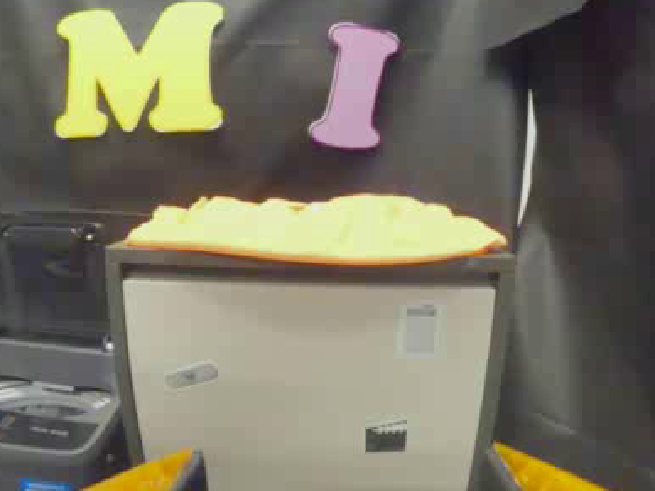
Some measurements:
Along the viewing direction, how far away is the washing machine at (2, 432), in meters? 0.52
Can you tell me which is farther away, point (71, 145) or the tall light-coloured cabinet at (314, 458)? point (71, 145)
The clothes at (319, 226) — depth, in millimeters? 537
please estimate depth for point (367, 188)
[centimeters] 111
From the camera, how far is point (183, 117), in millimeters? 1025
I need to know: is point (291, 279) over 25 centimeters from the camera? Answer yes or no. Yes.
